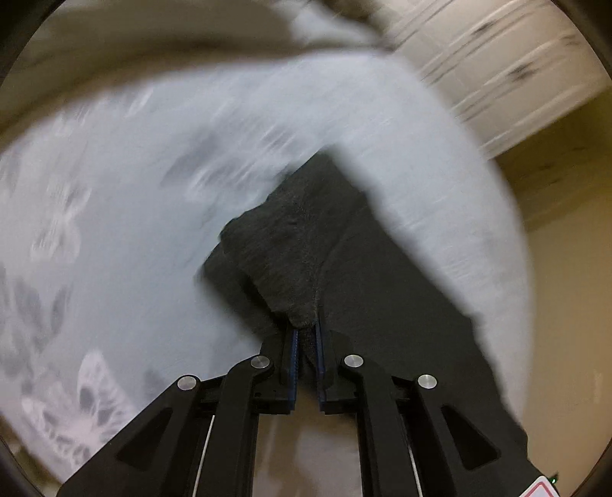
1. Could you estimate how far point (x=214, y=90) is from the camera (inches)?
8.0 inches.
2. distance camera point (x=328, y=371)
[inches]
2.9 inches.
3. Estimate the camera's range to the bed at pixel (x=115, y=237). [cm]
12.1 centimeters.
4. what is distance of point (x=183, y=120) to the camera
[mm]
172 millimeters.
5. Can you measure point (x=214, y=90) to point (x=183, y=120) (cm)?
6.7 centimeters.
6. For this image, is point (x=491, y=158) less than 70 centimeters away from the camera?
No.
